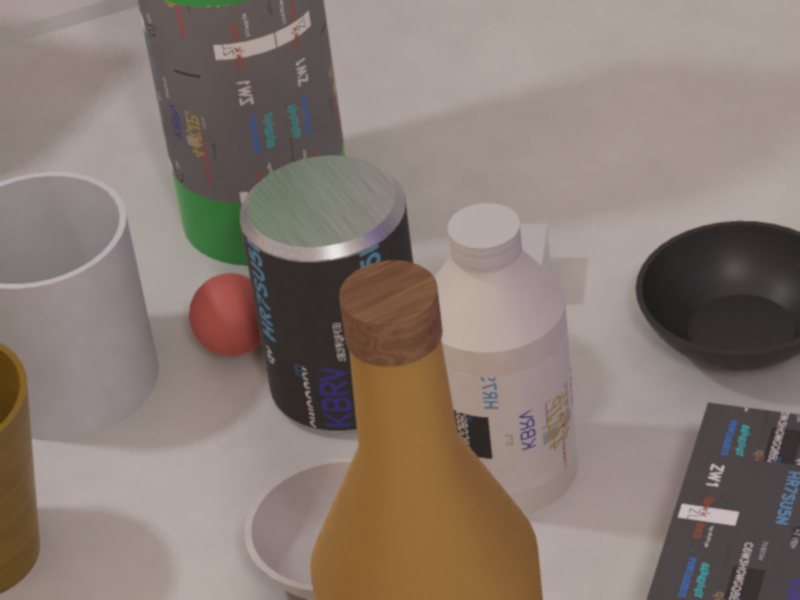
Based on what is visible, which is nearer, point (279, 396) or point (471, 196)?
point (279, 396)

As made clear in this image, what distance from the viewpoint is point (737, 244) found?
120.1 cm

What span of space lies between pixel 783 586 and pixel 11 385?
343 mm

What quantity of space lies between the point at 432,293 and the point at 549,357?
30.8 cm

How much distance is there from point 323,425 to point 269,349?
0.043m

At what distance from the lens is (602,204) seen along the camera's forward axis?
4.167 ft

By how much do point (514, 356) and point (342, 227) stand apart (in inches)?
4.09

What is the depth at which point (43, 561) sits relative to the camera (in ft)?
3.657

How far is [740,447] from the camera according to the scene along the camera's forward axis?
1.037m

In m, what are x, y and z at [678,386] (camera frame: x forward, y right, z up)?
(1.161, 0.128, -0.040)

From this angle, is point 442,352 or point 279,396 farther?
point 279,396

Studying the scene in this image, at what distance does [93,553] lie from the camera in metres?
1.115

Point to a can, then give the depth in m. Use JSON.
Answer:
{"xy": [308, 269], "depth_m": 1.092}

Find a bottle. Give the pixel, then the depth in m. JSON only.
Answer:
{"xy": [508, 357], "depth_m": 1.048}

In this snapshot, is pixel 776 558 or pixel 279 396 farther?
pixel 279 396

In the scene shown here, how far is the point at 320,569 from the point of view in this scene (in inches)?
32.45

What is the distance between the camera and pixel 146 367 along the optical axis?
3.885ft

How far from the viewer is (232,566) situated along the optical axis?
110.1 cm

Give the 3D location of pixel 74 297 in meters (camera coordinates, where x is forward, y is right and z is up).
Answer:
(1.125, -0.145, 0.001)
